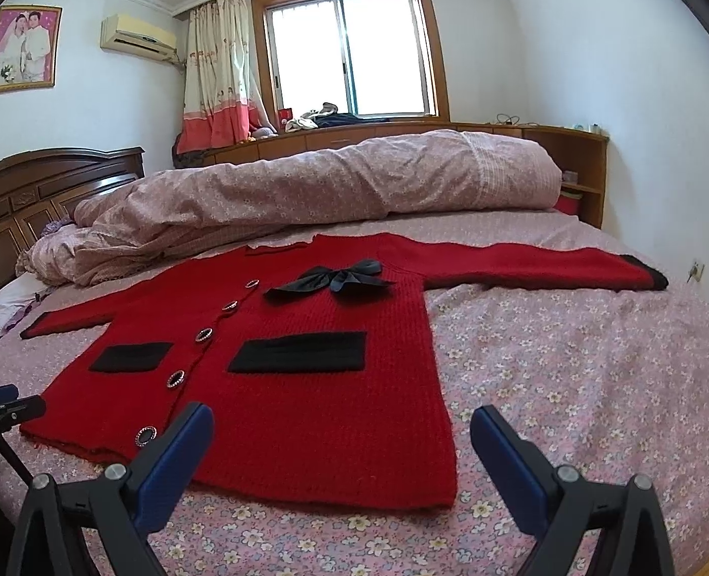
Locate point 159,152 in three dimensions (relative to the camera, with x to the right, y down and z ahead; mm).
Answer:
(-1531, -1135, 1966)

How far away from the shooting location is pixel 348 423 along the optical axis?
0.187 meters

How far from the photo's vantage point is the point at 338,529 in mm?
132

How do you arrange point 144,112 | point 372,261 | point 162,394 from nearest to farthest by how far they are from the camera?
1. point 162,394
2. point 372,261
3. point 144,112

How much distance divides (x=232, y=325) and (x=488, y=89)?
112.85 inches

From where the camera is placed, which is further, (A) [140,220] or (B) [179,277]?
(A) [140,220]

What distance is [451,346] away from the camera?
25.9cm

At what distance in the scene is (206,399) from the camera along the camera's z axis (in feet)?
0.704

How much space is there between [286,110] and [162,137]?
109.7 centimetres

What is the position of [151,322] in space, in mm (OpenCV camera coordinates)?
(-265, 40, 343)

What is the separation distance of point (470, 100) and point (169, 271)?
2.707 metres

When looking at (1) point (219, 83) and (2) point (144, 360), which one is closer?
(2) point (144, 360)

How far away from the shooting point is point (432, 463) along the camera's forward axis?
0.150m

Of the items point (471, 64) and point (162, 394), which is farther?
point (471, 64)

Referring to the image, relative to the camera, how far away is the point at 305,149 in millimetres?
2192

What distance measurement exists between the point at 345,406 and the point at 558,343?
0.199 m

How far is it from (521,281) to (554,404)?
0.188m

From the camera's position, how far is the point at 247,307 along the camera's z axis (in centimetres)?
35.6

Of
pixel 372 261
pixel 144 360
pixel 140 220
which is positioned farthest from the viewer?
pixel 140 220

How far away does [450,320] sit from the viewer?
292mm

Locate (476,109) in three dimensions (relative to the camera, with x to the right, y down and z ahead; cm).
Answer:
(106.4, -156.8, 223.5)

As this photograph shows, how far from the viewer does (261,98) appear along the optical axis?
7.585ft

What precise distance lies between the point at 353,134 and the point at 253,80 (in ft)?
3.572
